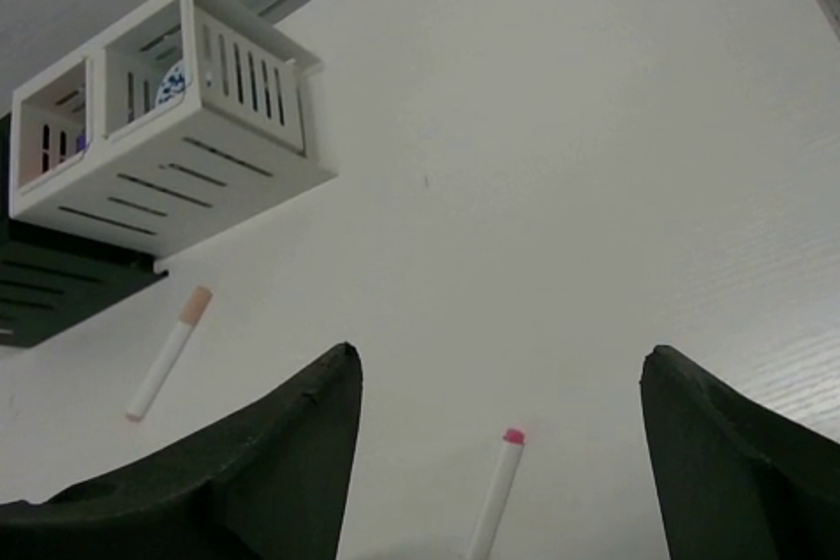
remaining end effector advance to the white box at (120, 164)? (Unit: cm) 26.2
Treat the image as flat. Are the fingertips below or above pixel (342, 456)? above
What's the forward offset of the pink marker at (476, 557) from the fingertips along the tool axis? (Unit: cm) 5.1
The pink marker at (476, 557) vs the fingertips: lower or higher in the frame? lower
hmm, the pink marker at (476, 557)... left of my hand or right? left
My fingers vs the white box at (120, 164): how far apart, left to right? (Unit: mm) left: 252
